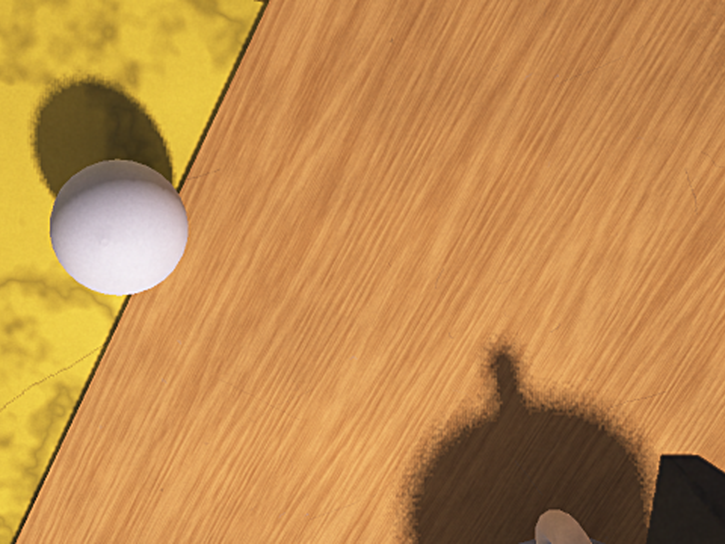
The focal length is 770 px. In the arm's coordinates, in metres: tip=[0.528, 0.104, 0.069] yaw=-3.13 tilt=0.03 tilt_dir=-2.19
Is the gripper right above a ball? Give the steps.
Ball: at (118, 227)
Where the gripper would land: (290, 258)
Gap right in the image ≈ -0.046 m
Gap up in the image ≈ 0.018 m
Image right, in the arm's axes = (cos(yaw), sin(yaw)) = (cos(-3.13), sin(-3.13)) = (-1.000, -0.012)
Image up, in the arm's axes = (-sin(yaw), cos(yaw)) = (0.012, -1.000)
Move = gap right * image right + gap up * image up = -0.046 * (-1.000, -0.012) + 0.018 * (0.012, -1.000) = (0.046, -0.017) m
Goal = tip + move = (0.528, 0.104) + (0.046, -0.017) = (0.574, 0.087) m
Length of the move = sqrt(0.046^2 + (-0.017)^2) = 0.049 m
Lined up (within 0.02 m)? 0.049 >= 0.02, so no
